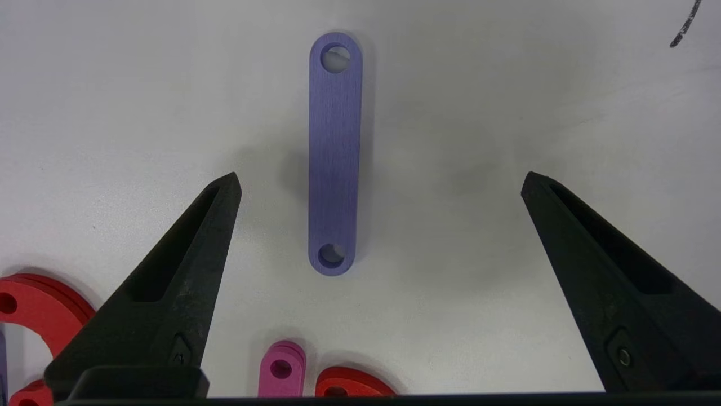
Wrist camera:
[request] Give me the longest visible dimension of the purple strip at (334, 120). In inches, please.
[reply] ~3.5 inches
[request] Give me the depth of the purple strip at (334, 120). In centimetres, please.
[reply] ~13.0 centimetres
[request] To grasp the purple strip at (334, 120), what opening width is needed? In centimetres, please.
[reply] ~1.8 centimetres
